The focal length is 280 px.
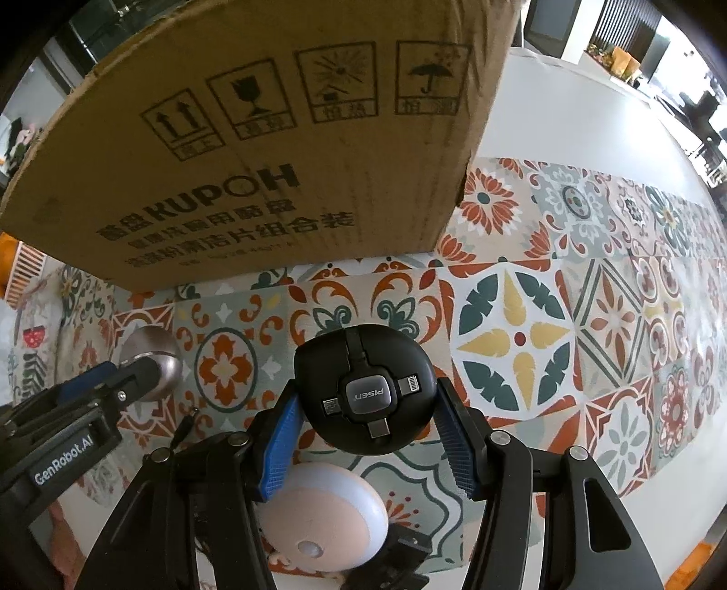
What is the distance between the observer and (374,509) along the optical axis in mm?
112

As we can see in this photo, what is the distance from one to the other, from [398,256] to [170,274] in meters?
0.146

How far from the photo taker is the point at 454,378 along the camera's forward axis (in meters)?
0.147

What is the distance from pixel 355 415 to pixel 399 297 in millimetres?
82

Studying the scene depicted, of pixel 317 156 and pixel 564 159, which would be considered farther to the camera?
pixel 564 159

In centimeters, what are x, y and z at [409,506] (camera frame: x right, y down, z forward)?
(2.4, 11.1, 13.1)

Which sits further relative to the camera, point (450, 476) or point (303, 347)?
point (450, 476)

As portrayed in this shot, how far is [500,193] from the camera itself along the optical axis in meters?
0.172

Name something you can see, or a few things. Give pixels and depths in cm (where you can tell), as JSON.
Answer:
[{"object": "round black PISEN cable hub", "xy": [364, 393]}, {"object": "tiled mat", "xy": [590, 317], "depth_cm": 14.8}]

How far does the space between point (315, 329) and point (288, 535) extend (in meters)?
0.117

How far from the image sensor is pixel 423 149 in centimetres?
7.4

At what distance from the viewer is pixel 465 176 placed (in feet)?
0.290

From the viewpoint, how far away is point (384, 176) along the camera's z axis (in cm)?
8.7

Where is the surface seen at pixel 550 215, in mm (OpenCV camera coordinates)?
(135, -72, 167)

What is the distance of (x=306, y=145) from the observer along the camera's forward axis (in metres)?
0.068

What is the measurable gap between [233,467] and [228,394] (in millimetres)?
108

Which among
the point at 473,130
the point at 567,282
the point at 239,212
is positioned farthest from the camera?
the point at 567,282

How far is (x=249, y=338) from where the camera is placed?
16.0 cm
